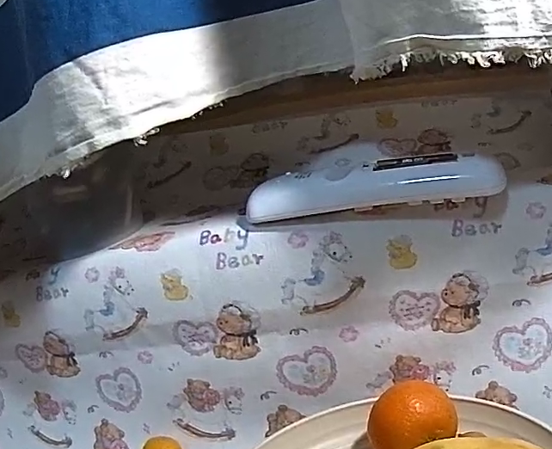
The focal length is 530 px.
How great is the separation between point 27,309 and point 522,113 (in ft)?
1.247

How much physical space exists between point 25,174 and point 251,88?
14.1 cm

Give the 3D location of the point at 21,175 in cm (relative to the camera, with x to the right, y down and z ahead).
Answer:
(-15.2, -3.6, 28.9)

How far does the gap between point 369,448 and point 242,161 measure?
0.229m

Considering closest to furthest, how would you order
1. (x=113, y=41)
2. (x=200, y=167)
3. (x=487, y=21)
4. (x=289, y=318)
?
1. (x=487, y=21)
2. (x=113, y=41)
3. (x=289, y=318)
4. (x=200, y=167)

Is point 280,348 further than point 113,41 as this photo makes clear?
Yes

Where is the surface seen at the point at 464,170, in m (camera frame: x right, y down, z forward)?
(0.093, -0.029, 0.254)

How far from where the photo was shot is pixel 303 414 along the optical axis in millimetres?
314

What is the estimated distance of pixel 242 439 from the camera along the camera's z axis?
1.049 feet

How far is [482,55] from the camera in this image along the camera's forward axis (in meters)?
0.197

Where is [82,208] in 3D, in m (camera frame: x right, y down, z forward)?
(-0.127, -0.015, 0.331)

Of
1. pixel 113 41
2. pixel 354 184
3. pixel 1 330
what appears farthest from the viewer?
pixel 1 330

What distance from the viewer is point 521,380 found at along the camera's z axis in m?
0.279

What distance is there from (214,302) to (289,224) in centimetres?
6.3

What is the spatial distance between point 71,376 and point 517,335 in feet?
0.971

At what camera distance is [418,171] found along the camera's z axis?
0.862ft

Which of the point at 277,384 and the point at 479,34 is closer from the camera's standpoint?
the point at 479,34

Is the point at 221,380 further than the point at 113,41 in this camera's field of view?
Yes

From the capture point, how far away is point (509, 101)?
37.2 centimetres

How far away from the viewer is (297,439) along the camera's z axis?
0.291 metres

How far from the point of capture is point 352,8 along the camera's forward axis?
23.1 cm

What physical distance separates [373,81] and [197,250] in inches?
8.21

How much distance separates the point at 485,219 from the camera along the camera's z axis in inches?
10.61
